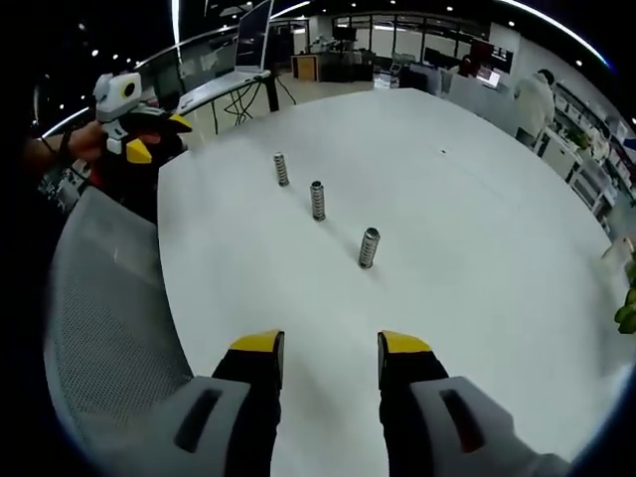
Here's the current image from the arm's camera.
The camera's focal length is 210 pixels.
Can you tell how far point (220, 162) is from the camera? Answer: 40.2 cm.
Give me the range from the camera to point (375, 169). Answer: 35.2 cm.
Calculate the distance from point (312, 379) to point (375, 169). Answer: 33.3 cm.
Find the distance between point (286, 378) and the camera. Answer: 17.0 cm.
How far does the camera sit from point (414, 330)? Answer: 19.1 cm.
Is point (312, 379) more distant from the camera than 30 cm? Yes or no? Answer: No.
